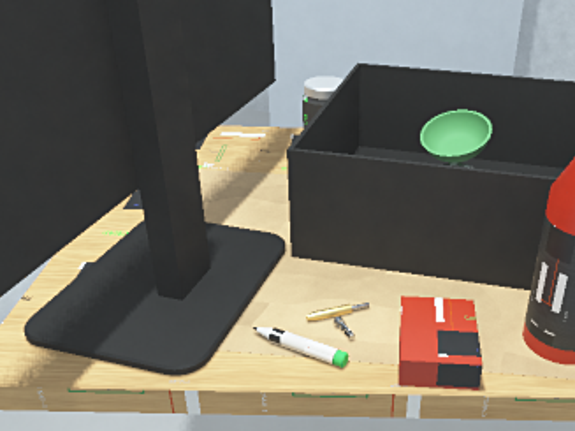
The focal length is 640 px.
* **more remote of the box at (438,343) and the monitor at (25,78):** The box.
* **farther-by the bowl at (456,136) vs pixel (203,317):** 15.9 centimetres.
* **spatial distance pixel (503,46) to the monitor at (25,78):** 210.4 centimetres.
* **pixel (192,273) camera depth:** 60.3 centimetres.
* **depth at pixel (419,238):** 60.8 centimetres.
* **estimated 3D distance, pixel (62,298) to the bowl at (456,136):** 44.8 centimetres.
